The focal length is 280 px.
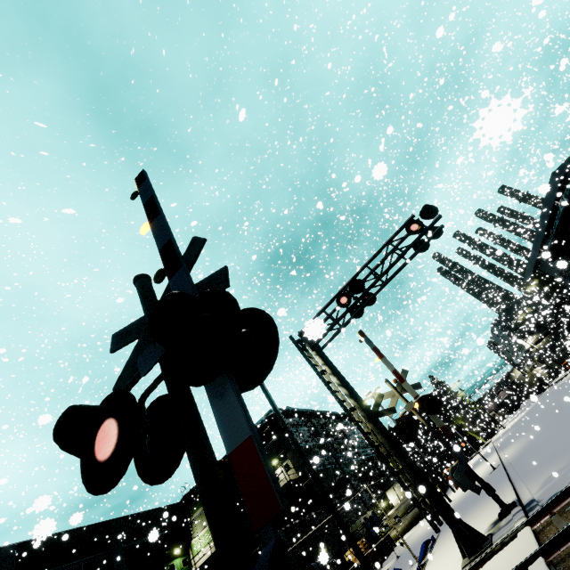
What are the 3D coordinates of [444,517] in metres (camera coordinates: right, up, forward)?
(4.69, -6.84, 8.37)

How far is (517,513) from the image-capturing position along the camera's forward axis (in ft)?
26.2

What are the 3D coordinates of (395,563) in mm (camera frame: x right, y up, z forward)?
(6857, -17212, 17625)

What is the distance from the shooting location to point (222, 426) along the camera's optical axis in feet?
6.72

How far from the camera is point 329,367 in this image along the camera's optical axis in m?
12.0

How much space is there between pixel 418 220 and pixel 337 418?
35.9 m

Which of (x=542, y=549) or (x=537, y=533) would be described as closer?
(x=542, y=549)

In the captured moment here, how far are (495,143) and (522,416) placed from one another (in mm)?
62768

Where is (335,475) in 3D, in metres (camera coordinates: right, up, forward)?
(5.40, -20.41, 30.59)

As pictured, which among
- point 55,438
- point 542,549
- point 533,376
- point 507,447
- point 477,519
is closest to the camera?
point 55,438

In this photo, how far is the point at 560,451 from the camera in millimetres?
11672

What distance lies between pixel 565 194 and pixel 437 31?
89.2 feet

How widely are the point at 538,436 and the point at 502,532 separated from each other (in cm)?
1542

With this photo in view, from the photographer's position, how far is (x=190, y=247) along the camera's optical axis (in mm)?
3422

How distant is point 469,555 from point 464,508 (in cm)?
935

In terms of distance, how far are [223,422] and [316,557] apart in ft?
84.1

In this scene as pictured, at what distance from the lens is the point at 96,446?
92.2 inches

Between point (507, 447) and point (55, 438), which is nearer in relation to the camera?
point (55, 438)

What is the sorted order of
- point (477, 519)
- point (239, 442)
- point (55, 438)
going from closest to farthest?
1. point (239, 442)
2. point (55, 438)
3. point (477, 519)

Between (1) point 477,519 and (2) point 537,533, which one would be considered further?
(1) point 477,519

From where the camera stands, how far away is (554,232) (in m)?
26.4

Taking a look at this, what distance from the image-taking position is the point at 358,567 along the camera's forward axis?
17766 mm

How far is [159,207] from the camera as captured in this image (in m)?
4.06
